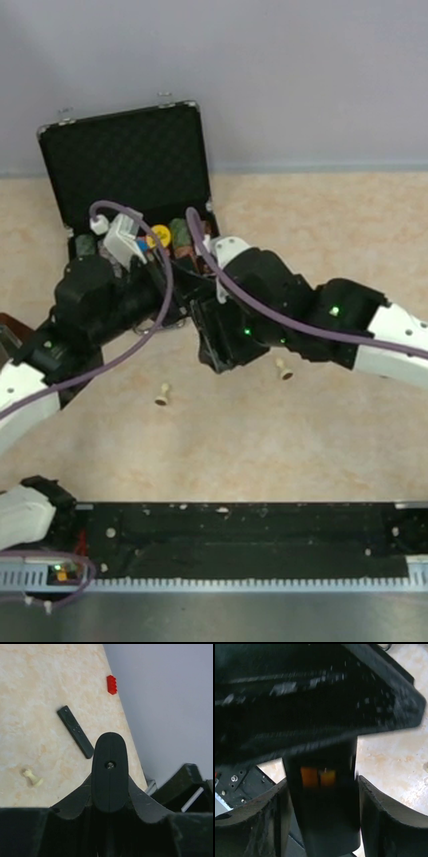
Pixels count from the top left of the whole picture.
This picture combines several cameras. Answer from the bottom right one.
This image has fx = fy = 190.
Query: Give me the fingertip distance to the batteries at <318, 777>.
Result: 49 mm
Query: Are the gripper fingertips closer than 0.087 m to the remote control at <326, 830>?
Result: Yes
